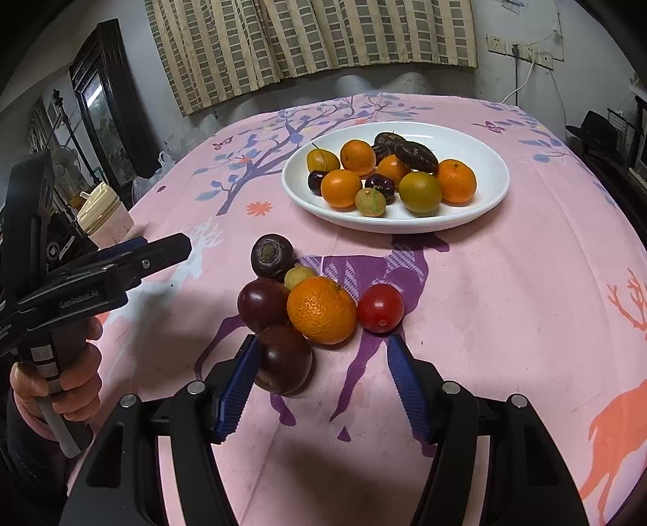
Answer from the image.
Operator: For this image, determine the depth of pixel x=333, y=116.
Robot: 462 mm
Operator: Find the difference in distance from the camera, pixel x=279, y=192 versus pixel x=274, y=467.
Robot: 188 mm
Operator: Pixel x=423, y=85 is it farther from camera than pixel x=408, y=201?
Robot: Yes
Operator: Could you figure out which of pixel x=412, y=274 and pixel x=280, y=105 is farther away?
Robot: Pixel x=280, y=105
